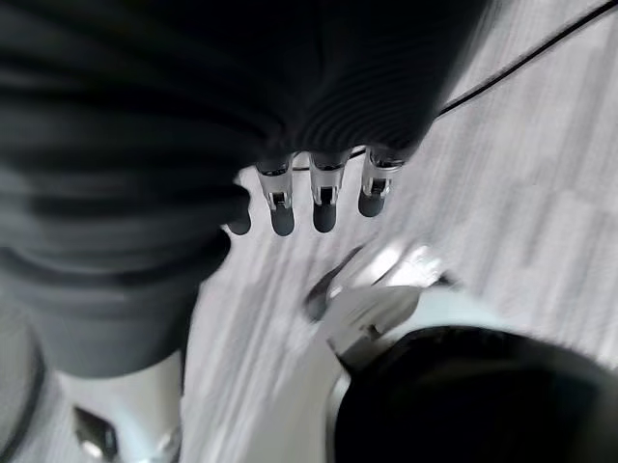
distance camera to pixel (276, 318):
615 millimeters
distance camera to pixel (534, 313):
572 millimeters
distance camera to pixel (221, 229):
71 millimeters
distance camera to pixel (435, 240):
579 millimeters
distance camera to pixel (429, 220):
582 millimeters
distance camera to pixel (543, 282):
573 millimeters
